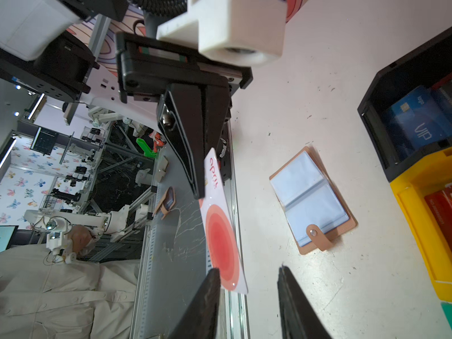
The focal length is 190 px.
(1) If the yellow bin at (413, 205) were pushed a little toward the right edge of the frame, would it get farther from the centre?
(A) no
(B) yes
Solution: B
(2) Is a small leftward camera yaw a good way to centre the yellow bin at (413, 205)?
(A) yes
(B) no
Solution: B
